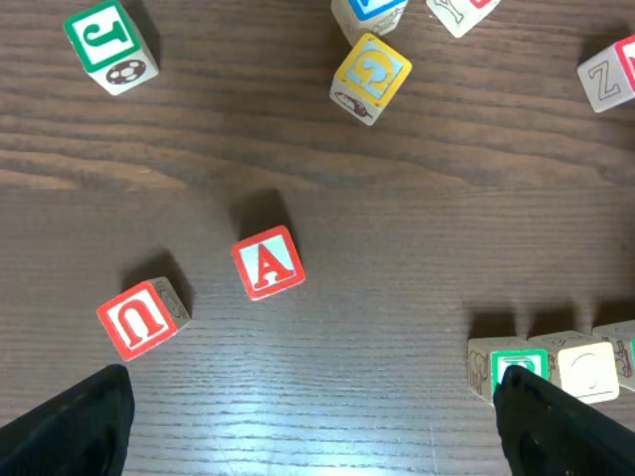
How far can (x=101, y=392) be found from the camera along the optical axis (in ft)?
0.266

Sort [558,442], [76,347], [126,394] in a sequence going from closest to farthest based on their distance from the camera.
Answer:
[558,442] < [126,394] < [76,347]

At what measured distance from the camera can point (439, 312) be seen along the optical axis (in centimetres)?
24.8

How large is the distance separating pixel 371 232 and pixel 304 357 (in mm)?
81

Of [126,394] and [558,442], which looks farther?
[126,394]

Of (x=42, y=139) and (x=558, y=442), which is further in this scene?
(x=42, y=139)

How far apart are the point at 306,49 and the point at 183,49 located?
0.070m

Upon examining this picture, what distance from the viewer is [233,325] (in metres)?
0.241

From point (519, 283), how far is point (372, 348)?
3.70 inches

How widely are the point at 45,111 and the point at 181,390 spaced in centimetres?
17.5

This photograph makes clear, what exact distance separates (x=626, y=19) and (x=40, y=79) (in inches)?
13.62

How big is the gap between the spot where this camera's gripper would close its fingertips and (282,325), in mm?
149

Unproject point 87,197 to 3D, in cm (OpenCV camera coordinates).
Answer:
(-12.9, -2.3, 23.8)

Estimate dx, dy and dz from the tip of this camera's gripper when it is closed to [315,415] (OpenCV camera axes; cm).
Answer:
(0.1, 6.7, 14.7)

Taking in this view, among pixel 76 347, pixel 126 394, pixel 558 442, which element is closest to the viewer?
pixel 558 442

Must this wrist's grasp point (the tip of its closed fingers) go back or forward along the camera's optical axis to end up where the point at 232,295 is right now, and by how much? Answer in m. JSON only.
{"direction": "forward", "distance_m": 0.146}

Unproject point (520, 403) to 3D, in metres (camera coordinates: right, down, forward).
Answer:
(0.040, 0.033, 0.085)

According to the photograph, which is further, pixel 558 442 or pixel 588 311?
pixel 588 311

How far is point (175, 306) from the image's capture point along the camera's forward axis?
0.743ft

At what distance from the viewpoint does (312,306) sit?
24.4 centimetres

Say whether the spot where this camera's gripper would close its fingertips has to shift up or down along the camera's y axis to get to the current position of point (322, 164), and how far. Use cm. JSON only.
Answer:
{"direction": "up", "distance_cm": 7.6}

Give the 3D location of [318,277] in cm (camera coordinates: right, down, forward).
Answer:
(0.0, 2.2, 24.5)

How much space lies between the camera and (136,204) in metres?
0.239

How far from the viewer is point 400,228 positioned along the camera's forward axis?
0.248 meters

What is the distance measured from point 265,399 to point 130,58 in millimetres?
195

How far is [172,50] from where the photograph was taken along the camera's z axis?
243 mm

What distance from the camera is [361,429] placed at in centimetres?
24.4
